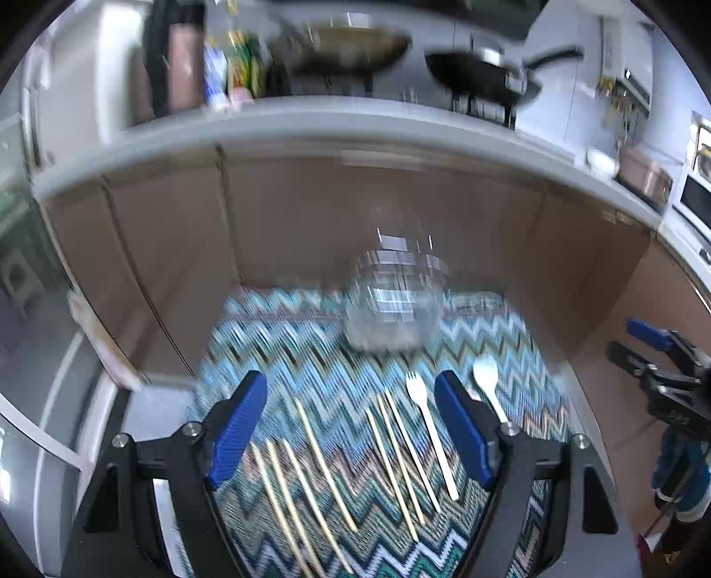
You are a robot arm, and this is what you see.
**Question:** Need depth of the point at (545,333) from the camera. Answer in a sentence.
**Answer:** I'd say 70.7 cm.

**Question:** Please report the distance between the lens and the point at (461,147). Tell me briefly.
**Answer:** 33.7 cm.

**Question:** Depth reading at the point at (462,218)? Answer in a sentence.
**Answer:** The depth is 43.2 cm.

**Question:** Give an estimate of the distance between the point at (550,140) and the point at (462,218). Answer in a sentence.
**Answer:** I'd say 89.7 cm.

**Question:** Say which is nearer to the lens: the point at (275,366) or the point at (413,493). Answer in a sentence.
**Answer:** It looks like the point at (413,493) is nearer.

